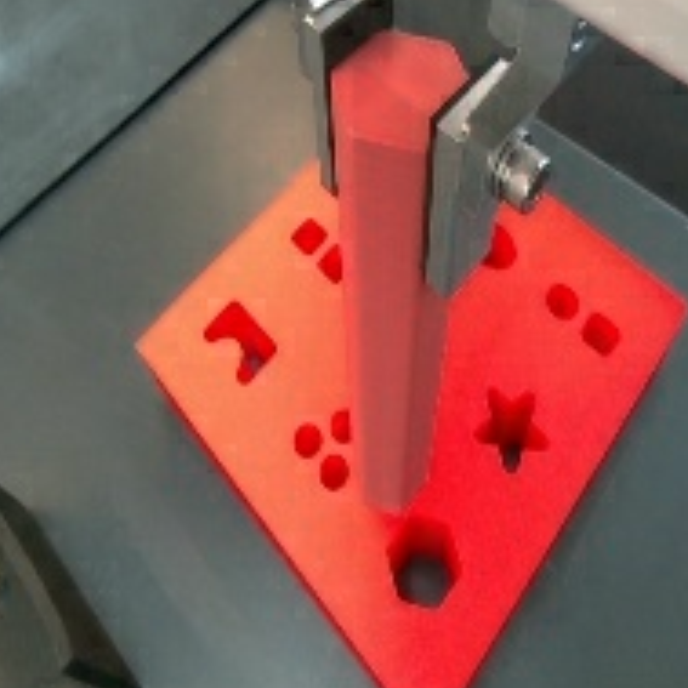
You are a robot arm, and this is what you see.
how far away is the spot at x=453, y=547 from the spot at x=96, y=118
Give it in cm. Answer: around 38.8 cm
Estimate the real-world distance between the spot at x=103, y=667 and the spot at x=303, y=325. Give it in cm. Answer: around 16.3 cm
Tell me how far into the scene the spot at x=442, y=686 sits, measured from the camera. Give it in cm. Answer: around 24.9 cm
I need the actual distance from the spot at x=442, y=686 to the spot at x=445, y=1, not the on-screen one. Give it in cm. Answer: around 38.5 cm
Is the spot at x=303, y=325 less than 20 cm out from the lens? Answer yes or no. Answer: no
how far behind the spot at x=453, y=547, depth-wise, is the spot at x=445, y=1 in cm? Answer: around 17.6 cm
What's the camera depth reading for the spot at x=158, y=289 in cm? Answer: around 41.3 cm
